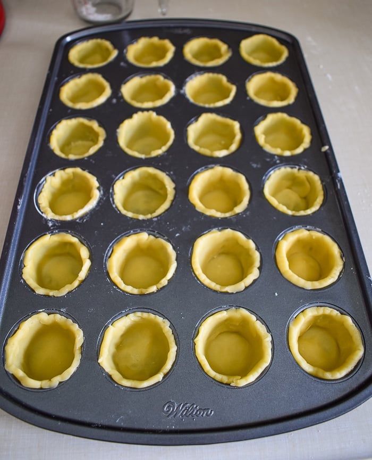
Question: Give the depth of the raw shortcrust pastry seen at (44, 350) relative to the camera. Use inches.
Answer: Close to 14.4 inches.

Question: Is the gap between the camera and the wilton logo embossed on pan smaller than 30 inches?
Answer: yes

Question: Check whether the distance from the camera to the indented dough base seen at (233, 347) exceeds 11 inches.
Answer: yes

